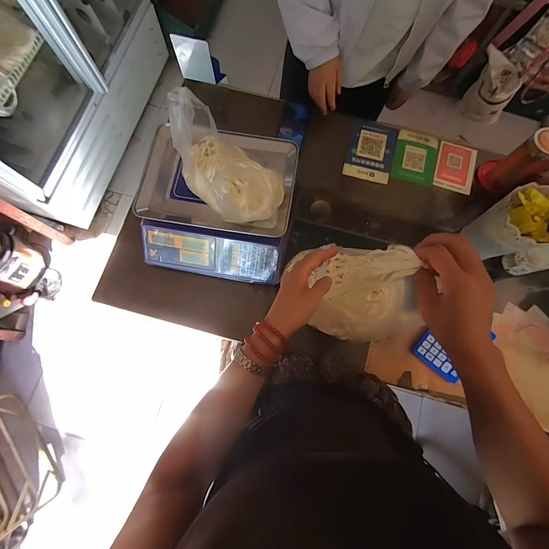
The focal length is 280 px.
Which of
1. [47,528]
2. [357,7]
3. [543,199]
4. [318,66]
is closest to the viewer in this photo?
[543,199]

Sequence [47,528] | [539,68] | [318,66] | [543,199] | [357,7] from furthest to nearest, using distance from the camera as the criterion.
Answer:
[539,68] → [47,528] → [318,66] → [357,7] → [543,199]

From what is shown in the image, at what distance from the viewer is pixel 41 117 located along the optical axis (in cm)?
116.0

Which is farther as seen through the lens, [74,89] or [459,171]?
[74,89]

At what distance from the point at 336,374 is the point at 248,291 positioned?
306 mm

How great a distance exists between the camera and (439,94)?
5.693 ft

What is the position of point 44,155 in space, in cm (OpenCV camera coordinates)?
(-94.1, -48.8, 113.9)

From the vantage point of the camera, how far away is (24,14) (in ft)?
3.23

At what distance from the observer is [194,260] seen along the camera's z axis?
0.65 metres

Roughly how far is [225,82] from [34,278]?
130.0 centimetres

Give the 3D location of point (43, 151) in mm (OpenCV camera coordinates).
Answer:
(-943, -502, 1135)

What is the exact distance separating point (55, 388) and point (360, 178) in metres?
1.69

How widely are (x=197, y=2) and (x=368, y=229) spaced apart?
1.85 meters

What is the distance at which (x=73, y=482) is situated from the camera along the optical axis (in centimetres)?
129.4

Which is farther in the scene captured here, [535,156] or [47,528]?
[47,528]

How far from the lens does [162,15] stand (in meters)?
1.62

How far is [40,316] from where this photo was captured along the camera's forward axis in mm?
1389

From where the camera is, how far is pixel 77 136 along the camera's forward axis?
1.22 metres

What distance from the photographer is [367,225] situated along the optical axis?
0.73 m

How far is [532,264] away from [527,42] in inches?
62.15

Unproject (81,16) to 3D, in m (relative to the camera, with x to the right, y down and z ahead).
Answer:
(-0.830, -1.108, 1.195)

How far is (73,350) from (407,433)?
5.453 ft

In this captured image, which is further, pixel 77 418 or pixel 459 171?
pixel 77 418
